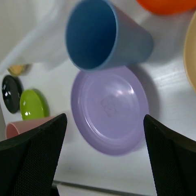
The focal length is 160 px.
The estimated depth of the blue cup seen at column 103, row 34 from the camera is 25.0 cm.
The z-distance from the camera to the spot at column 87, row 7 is 20.1 cm.
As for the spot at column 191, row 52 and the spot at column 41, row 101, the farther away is the spot at column 41, row 101.
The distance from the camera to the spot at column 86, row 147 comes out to 41.6 cm.
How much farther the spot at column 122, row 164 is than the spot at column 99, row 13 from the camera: 13.1 cm.
